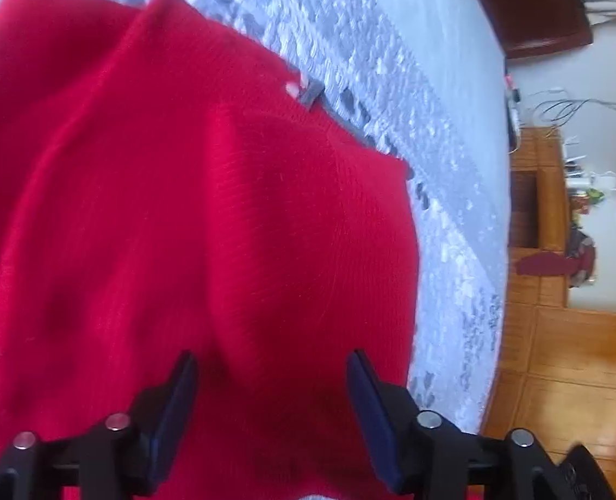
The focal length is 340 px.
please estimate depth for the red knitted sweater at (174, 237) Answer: Around 135 millimetres.
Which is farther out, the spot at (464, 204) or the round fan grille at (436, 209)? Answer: I don't see any round fan grille in this image.
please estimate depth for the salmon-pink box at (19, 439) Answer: I can't answer that: there isn't a salmon-pink box in the photo.
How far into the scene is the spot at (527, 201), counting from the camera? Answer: The spot at (527, 201) sits about 1614 millimetres away.
